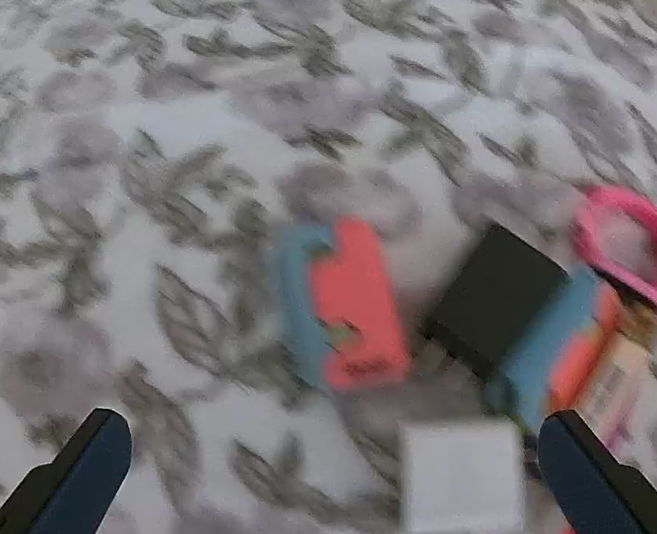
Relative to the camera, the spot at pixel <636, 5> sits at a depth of 31 cm.
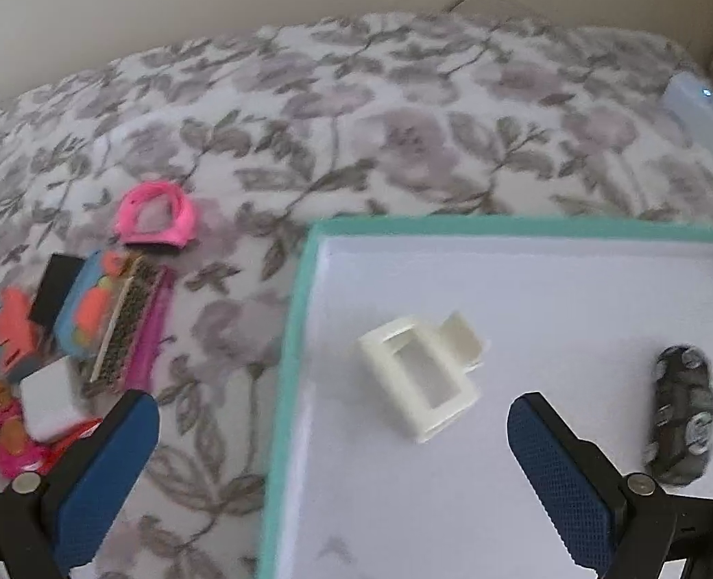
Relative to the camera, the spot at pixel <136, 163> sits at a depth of 31 cm.
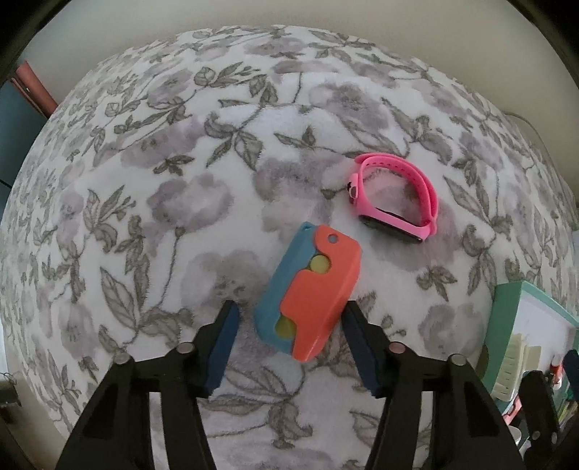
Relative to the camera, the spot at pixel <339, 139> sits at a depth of 15 cm.
